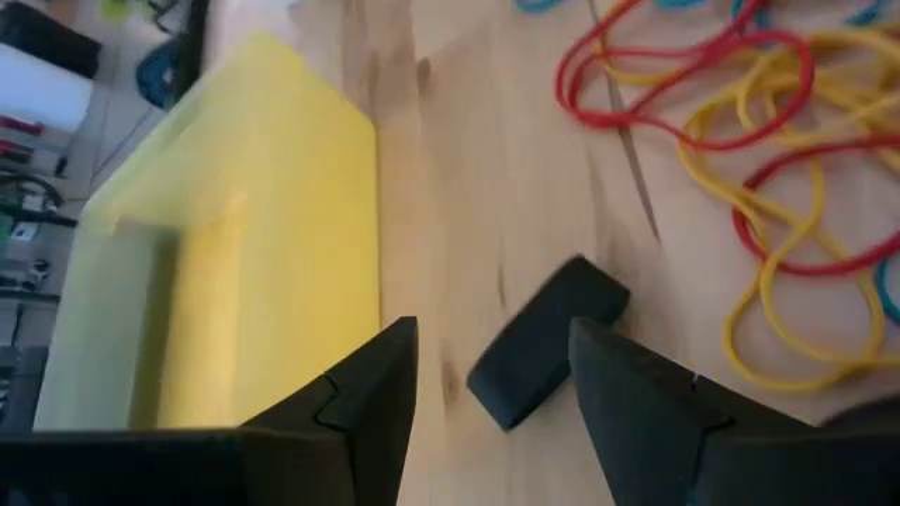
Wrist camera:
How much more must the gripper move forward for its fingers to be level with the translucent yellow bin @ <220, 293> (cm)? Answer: 18.1 centimeters
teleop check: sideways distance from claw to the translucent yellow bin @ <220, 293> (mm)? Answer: Left by 168 millimeters
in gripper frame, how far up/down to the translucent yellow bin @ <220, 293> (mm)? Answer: Down by 71 millimeters
